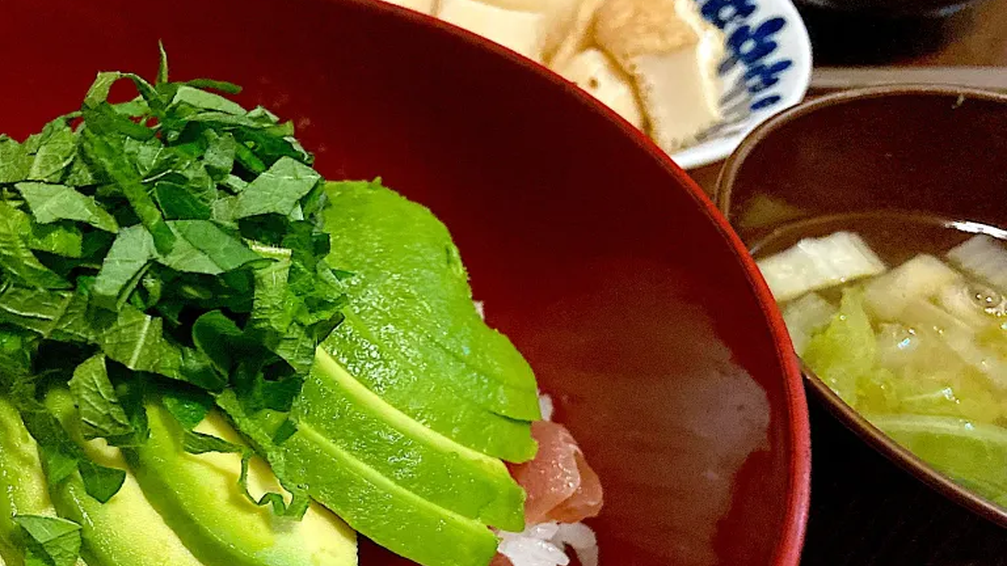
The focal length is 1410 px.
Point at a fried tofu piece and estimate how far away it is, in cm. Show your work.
Position in the image: (494, 22)
Opposite edges: (439, 1), (543, 41)
Apparent span = sqrt((543 - 439)^2 + (41 - 1)^2) = 111 px
Real span: about 2.9 cm
Distance = focal length * real span / apparent span = 1410 * 2.9 / 111 = 36.8 cm
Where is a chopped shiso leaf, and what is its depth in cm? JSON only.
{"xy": [114, 273], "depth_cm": 19.6}
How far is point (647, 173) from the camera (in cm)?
24.0
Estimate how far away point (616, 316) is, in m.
0.248
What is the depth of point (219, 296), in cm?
20.3
